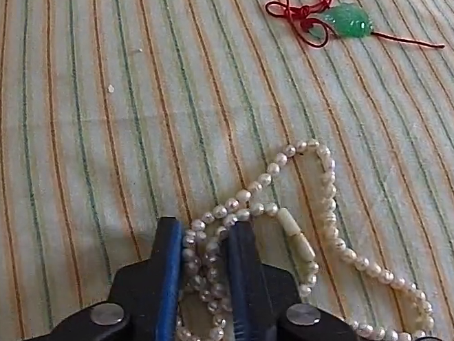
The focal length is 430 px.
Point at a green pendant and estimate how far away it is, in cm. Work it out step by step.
Pixel: (347, 18)
Endpoints: (331, 6), (365, 36)
Size in the image = √((365 − 331)² + (36 − 6)²) = 45 px
Physical size ≈ 1.9 cm
Distance from the camera = focal length × physical size / size in the image = 430 × 1.9 / 45 = 18.2 cm
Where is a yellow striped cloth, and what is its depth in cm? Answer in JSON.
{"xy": [110, 80], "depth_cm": 14.6}
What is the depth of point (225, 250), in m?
0.114
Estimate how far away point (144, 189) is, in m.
0.128
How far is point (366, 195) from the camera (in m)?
0.132
